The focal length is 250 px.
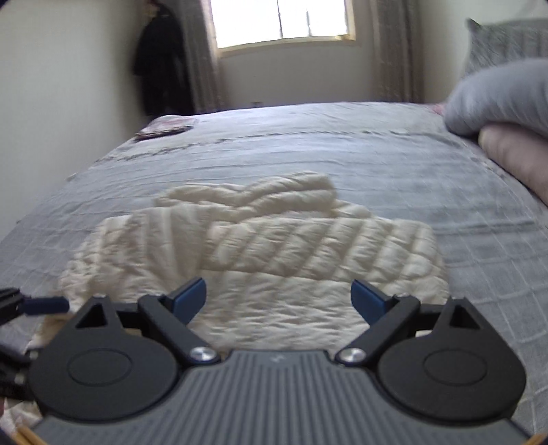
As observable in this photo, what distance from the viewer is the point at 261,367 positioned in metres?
0.052

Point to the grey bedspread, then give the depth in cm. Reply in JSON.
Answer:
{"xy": [308, 154], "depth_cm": 64.4}

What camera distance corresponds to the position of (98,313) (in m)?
0.069

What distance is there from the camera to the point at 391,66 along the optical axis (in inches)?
70.64

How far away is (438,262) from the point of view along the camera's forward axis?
248mm

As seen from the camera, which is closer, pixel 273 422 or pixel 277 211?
pixel 273 422

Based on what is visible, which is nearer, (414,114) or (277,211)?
(277,211)

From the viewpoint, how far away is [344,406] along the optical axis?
3.9cm

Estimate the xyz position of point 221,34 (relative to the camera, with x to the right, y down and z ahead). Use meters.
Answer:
(-0.561, -1.908, 2.013)

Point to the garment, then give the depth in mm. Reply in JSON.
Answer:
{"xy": [260, 246], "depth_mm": 274}

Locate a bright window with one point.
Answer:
[281, 20]

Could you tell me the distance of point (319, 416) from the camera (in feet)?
0.122

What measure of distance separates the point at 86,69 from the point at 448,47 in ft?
9.110

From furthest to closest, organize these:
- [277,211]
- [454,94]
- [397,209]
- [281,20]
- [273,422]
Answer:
1. [281,20]
2. [454,94]
3. [397,209]
4. [277,211]
5. [273,422]

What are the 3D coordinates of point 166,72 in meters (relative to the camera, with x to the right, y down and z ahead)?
(-0.996, -1.359, 1.857)

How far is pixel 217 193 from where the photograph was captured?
0.383 meters

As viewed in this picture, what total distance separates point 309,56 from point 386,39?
2.445 ft

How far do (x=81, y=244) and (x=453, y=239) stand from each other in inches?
26.61

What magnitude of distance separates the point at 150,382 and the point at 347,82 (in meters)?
2.538

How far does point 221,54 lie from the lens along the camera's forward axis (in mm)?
2042
